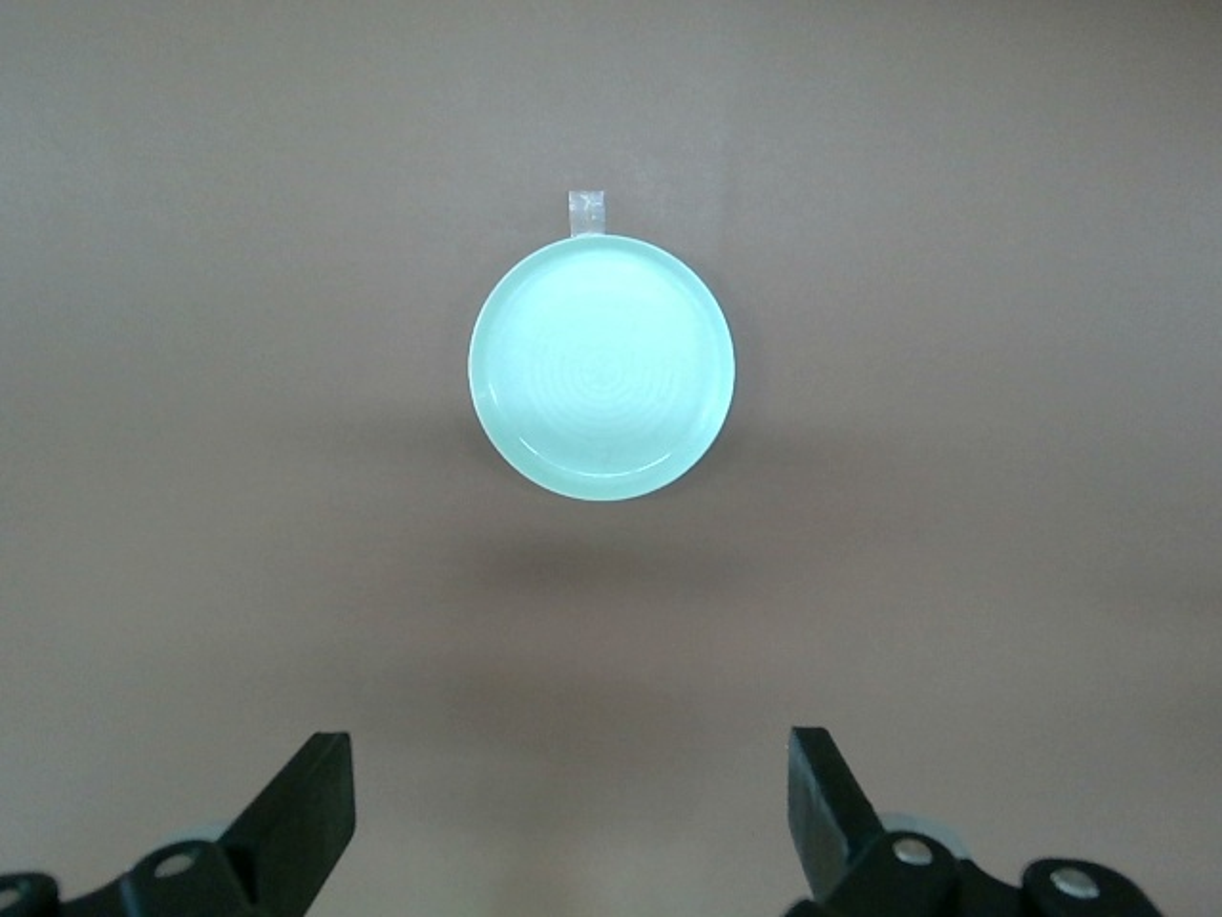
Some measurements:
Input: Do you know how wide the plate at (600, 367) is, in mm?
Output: 185 mm
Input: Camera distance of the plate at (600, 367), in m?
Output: 0.527 m
